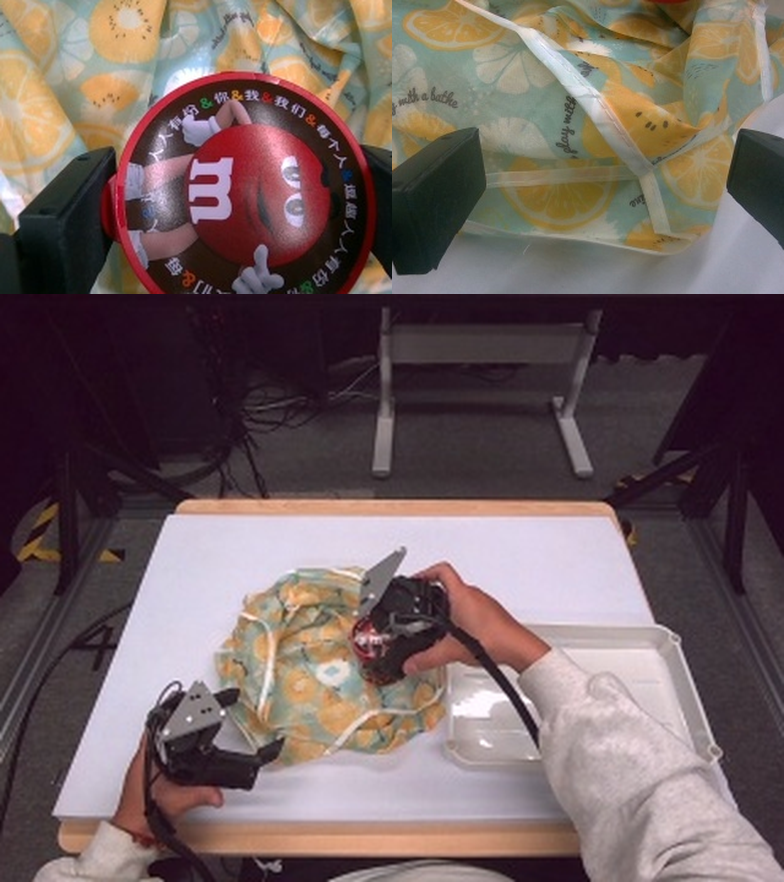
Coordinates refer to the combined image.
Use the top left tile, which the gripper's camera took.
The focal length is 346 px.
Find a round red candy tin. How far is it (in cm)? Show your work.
Location: (240, 204)
Edges: (115, 202), (373, 202)
Size in the image = 373 - 115 = 258 px
Actual size ≈ 6.4 cm
Distance from the camera = focal length * actual size / size in the image = 346 * 6.4 / 258 = 8.6 cm
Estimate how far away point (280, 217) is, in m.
0.085
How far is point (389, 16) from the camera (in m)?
0.186
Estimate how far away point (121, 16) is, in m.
0.178
